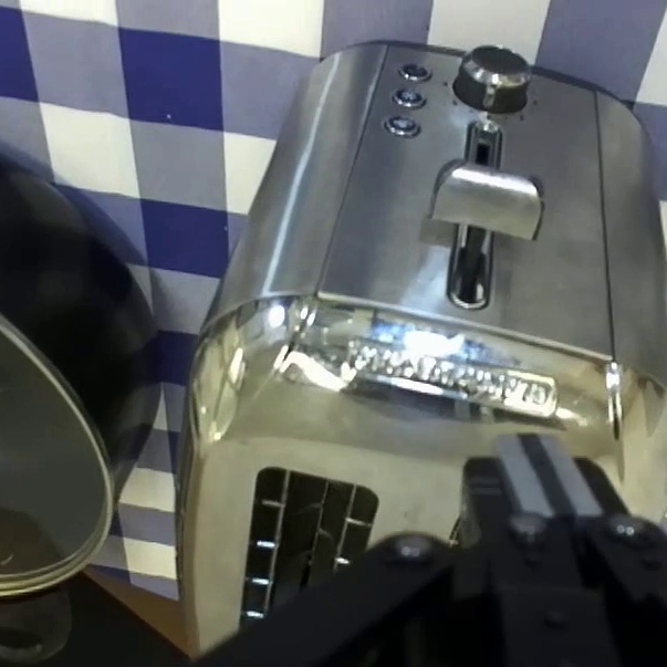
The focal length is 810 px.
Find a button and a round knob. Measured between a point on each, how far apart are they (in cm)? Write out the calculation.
Button: at (402, 125), depth ≈ 27.2 cm
Round knob: at (494, 73), depth ≈ 27.6 cm
Offset across the image ≈ 3.7 cm
Depth offset = 27.6 - 27.2 = 0.4 cm
Distance = √(offset across the image² + depth offset²) = √(3.7² + 0.4²) = 3.7 cm
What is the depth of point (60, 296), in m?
0.370
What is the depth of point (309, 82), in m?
0.322
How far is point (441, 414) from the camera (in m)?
0.218
